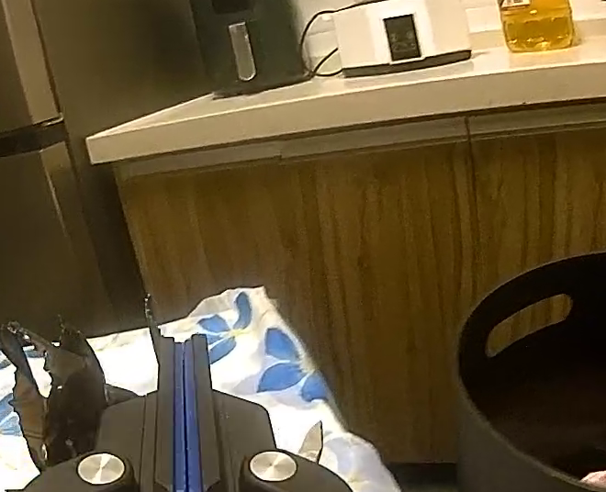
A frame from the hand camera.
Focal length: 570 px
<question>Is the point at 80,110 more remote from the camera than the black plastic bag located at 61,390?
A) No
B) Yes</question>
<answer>B</answer>
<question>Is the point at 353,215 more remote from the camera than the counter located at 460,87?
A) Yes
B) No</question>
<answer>A</answer>
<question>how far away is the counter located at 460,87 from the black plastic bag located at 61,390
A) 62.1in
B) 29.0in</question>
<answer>B</answer>
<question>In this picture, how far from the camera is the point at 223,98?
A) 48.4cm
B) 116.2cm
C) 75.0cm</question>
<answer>B</answer>
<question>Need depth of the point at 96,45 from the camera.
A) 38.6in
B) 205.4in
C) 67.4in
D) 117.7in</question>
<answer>A</answer>
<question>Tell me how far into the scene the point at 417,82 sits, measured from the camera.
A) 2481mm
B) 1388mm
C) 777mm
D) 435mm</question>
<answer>C</answer>
